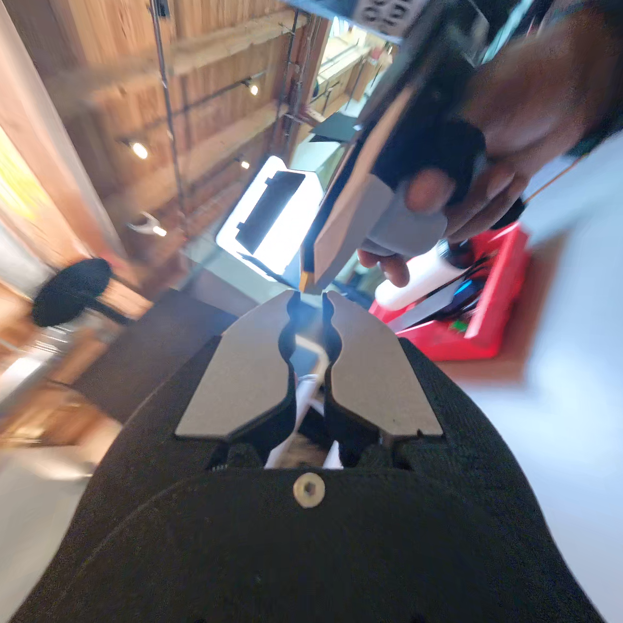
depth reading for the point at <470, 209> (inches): 5.9
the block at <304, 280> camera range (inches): 5.6
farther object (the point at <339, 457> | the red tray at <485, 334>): point at <339, 457>
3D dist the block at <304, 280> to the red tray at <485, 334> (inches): 11.8
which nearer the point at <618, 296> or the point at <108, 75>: point at <618, 296>
